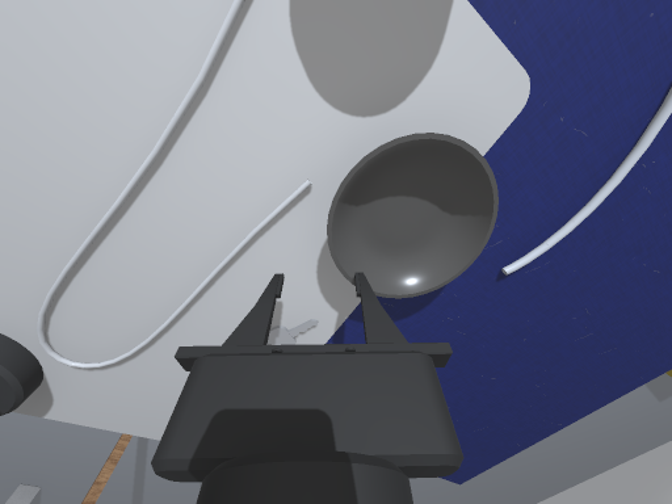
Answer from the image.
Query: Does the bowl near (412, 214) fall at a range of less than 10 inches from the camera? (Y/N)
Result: Y.
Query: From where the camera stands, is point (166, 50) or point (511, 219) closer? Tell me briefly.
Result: Point (166, 50) is nearer the lens.
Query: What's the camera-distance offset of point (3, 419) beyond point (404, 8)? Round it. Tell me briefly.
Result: Just about 50 inches.
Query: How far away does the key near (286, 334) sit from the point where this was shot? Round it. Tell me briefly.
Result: Approximately 9 inches.
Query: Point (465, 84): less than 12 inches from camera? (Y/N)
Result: Y.
